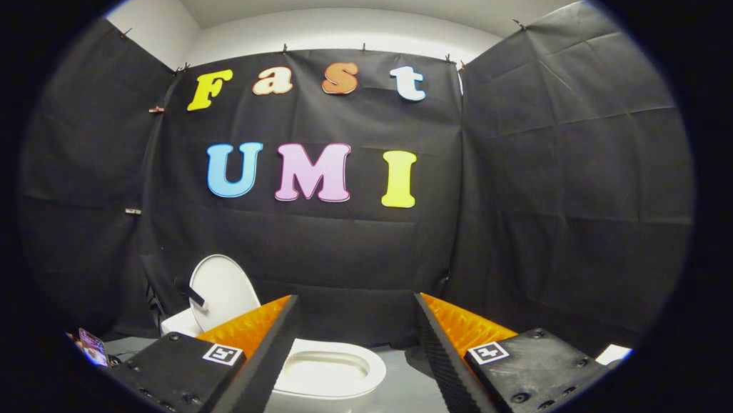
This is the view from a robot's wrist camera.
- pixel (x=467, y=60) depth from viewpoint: 116.9 centimetres
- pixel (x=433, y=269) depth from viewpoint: 112.3 centimetres
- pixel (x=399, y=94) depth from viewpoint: 109.8 centimetres
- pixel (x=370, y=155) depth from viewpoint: 108.7 centimetres
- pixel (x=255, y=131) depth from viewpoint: 104.2 centimetres
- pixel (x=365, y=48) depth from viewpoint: 110.6 centimetres
